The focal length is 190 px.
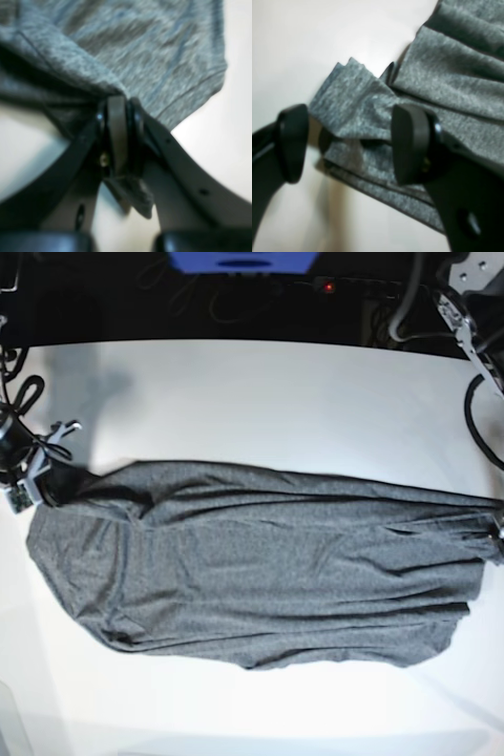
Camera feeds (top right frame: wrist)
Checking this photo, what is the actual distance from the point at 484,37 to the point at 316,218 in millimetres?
235

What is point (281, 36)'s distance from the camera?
0.556ft

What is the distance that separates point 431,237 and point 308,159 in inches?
5.08

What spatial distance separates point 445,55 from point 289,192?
7.61 inches

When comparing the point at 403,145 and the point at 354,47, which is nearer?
the point at 403,145

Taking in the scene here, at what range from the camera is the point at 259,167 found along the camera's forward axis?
0.212ft

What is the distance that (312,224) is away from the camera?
0.494ft

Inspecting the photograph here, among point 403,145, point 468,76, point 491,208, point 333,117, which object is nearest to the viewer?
point 491,208

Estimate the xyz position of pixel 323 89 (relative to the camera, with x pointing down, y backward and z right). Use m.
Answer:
(-0.031, -0.159, -0.047)

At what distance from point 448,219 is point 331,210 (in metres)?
0.108

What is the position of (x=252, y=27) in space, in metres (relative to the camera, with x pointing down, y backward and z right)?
(-0.093, -0.164, -0.117)

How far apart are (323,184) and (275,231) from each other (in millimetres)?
53

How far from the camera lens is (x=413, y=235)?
0.172 m

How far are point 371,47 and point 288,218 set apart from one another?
0.574 feet

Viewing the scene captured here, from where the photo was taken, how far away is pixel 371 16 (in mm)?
198

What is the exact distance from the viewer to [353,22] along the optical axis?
7.55 inches

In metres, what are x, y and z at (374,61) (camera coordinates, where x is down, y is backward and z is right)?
(-0.063, -0.190, -0.004)

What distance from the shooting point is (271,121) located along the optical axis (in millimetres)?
154

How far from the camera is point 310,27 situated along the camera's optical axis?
0.179 metres

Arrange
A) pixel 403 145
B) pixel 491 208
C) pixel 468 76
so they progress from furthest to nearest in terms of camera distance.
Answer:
pixel 468 76
pixel 403 145
pixel 491 208

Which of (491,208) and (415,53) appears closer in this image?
(491,208)

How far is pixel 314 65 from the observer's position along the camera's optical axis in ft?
0.568

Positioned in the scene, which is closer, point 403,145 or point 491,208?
point 491,208
